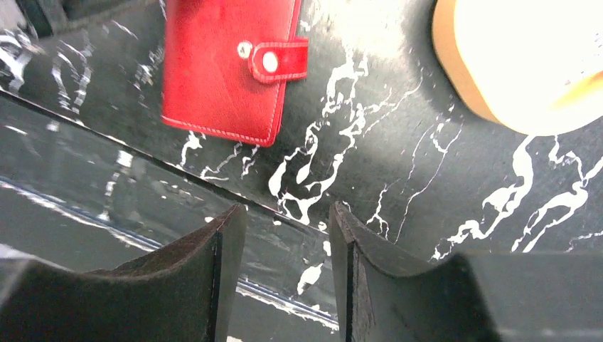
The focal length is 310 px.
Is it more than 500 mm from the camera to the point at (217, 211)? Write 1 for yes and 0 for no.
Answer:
0
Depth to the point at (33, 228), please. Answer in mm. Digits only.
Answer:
238
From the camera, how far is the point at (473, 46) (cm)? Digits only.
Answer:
14.7
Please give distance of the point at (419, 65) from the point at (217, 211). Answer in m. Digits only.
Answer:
0.171
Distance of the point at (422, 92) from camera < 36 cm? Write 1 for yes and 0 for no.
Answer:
1
